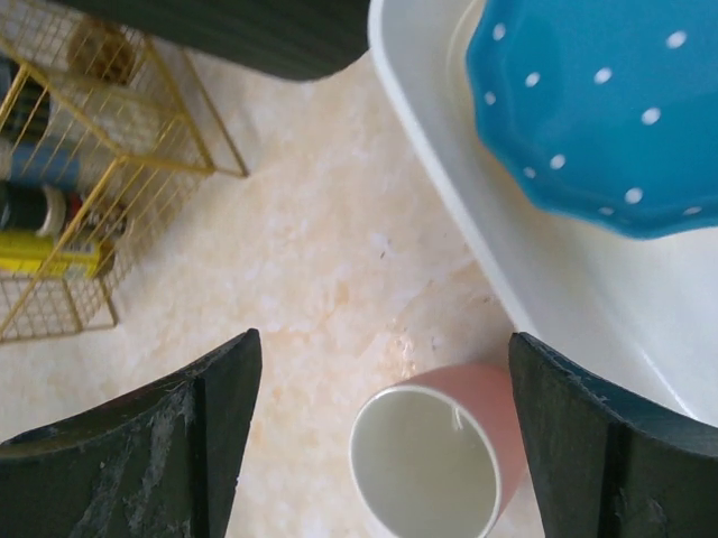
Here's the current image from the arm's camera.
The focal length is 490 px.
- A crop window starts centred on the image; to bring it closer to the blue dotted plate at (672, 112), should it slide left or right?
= right
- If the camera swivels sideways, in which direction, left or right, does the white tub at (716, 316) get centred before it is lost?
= right
